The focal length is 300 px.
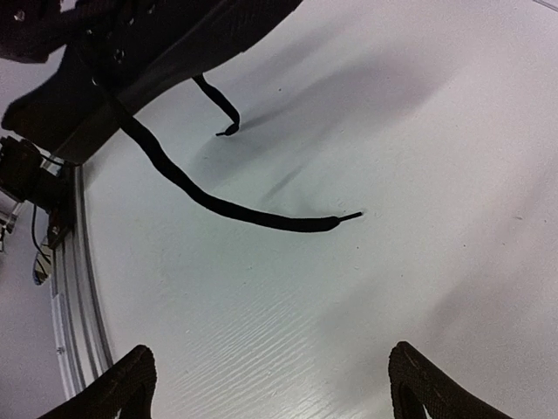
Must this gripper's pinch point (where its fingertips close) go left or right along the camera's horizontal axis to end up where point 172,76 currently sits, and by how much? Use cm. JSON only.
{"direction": "left", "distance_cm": 5.5}

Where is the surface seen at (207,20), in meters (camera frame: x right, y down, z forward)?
(-0.030, -0.086, 0.116)

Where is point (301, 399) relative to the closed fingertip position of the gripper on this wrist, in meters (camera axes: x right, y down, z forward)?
(0.018, 0.082, 0.088)

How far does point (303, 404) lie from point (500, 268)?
166 mm

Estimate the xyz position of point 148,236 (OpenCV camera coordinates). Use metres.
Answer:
(-0.141, 0.029, 0.321)

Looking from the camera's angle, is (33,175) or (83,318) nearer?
(83,318)

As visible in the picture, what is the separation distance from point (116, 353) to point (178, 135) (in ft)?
0.928

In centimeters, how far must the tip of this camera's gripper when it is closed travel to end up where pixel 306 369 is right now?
11.6

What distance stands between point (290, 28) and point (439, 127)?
0.292 metres

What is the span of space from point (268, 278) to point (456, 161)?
0.179 metres

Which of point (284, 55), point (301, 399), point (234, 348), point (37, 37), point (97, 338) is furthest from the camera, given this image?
point (284, 55)

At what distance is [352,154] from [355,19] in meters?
0.236

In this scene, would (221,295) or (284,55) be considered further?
(284,55)

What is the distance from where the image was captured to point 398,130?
244mm

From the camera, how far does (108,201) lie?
0.396 metres

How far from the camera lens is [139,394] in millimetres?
80

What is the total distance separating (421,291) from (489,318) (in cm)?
5.3

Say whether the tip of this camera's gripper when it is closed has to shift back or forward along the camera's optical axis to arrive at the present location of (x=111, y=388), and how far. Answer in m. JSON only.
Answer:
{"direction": "back", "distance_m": 0.030}

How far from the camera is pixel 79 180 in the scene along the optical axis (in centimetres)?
47.0

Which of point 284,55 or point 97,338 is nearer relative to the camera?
point 97,338

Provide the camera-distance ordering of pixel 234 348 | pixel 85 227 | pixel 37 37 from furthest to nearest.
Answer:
pixel 85 227 > pixel 234 348 > pixel 37 37

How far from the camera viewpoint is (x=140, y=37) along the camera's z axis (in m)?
0.125

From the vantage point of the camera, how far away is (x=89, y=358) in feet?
0.880

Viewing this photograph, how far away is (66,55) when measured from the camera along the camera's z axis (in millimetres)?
135

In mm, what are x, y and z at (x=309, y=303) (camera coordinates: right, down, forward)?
(27, 68, 213)

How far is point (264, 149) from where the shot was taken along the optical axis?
30.1 cm

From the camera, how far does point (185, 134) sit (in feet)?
1.236
